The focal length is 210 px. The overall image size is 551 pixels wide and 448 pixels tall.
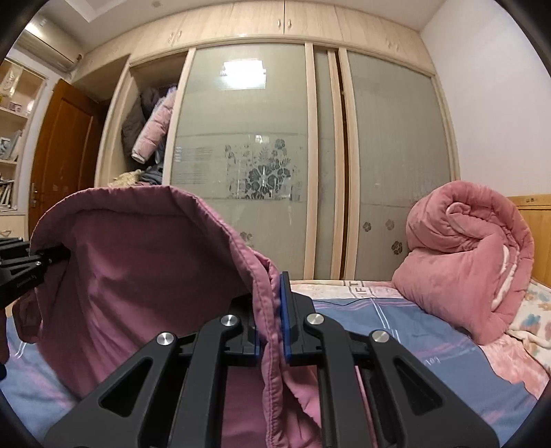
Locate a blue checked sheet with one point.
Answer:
[406, 331]

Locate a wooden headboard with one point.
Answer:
(537,234)

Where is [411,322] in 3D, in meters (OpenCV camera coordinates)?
(0.432, 0.303, 0.504)

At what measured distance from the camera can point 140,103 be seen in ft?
3.844

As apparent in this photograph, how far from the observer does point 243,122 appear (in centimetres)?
102.5

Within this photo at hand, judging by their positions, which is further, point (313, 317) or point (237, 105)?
point (237, 105)

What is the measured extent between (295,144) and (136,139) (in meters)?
1.043

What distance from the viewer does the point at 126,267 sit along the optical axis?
0.124 metres

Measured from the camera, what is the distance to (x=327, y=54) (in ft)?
3.328

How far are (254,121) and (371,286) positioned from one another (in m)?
1.003

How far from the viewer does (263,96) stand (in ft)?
3.337

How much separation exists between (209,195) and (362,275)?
0.901 meters

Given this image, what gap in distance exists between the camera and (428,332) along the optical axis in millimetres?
423

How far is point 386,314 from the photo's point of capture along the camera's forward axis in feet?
1.933

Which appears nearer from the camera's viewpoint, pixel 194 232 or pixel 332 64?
pixel 194 232

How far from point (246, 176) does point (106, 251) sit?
3.113ft

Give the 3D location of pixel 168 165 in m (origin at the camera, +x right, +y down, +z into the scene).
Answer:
(-0.571, -0.323, 1.032)

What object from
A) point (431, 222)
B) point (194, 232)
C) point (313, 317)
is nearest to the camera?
point (313, 317)

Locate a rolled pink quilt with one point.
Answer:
(465, 255)

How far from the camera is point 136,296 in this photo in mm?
126
